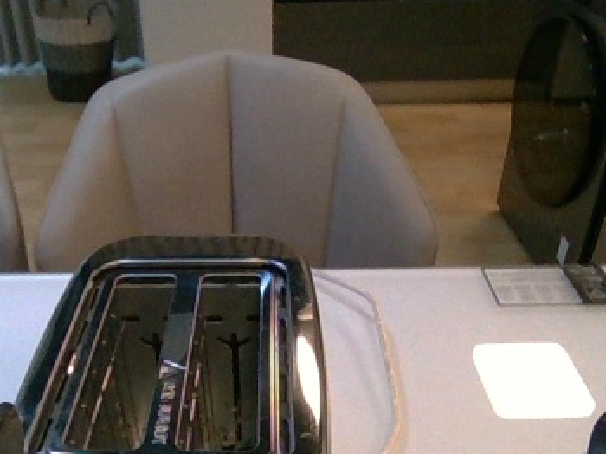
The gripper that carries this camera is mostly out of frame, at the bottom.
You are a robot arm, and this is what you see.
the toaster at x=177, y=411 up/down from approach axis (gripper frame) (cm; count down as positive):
15
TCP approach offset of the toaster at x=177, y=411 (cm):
18
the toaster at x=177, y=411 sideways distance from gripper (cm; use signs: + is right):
-4
